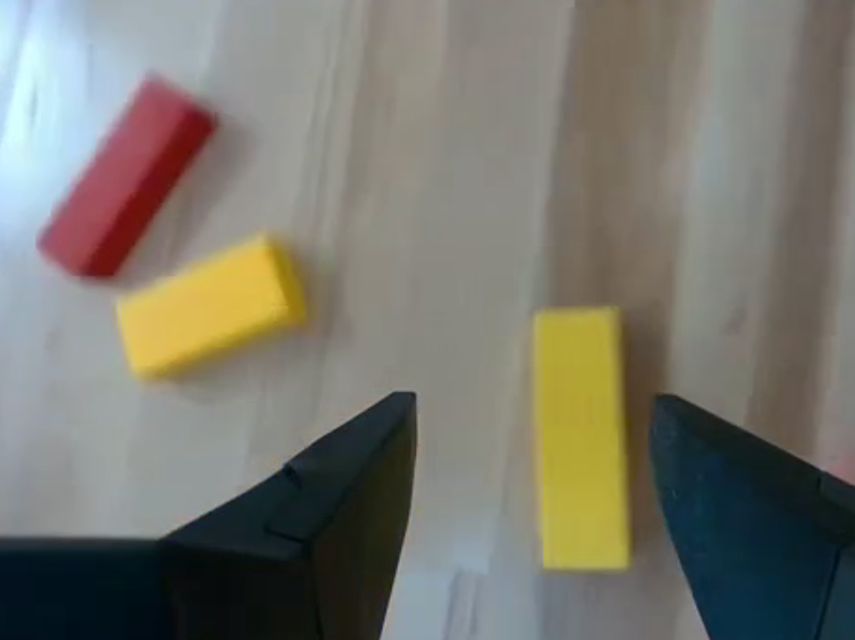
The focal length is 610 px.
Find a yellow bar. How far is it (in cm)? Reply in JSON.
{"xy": [579, 435], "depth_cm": 16.9}
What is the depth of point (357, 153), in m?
0.21
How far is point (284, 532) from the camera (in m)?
0.06
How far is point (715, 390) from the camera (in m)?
0.18
